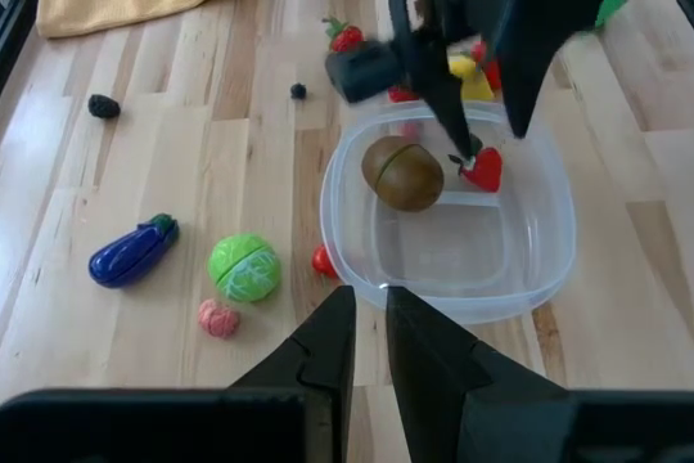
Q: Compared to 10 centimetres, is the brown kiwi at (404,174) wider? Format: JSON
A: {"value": false}
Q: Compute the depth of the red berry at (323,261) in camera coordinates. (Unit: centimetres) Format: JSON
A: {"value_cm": 31.4}
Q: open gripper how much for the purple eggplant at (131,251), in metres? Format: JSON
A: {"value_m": 0.033}
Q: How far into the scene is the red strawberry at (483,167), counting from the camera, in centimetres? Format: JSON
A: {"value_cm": 32.9}
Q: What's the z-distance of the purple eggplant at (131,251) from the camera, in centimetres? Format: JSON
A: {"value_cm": 31.4}
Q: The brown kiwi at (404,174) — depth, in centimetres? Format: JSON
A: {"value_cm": 31.5}
